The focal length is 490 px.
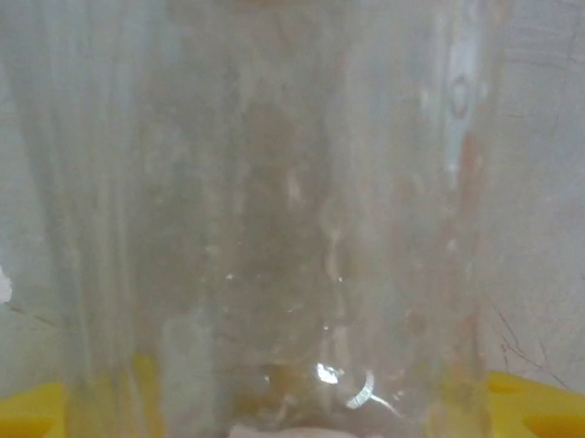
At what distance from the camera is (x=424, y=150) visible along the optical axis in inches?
3.83

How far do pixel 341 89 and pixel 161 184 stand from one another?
3.8 centimetres

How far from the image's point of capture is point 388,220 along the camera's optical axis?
99 mm

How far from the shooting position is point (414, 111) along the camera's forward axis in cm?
9.5

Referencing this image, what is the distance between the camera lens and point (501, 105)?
9.8cm

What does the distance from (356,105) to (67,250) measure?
0.059m

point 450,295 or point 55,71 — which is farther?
point 450,295

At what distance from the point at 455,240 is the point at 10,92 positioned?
8.8cm

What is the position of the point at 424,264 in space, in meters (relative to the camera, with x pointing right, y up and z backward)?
(0.028, -0.009, -0.103)

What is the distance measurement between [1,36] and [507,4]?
0.303ft

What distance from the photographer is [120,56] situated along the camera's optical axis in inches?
3.25

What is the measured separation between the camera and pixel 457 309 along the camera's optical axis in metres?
0.106

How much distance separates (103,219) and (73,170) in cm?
1.0

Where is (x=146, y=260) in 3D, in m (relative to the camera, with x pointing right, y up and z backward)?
(-0.027, -0.008, -0.090)

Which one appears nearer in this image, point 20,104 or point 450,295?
point 20,104

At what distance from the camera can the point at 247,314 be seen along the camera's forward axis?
9.6cm

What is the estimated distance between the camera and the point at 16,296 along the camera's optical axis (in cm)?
8.5

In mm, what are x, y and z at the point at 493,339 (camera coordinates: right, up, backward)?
(45, -27, -109)

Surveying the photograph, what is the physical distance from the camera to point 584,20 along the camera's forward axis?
99 mm
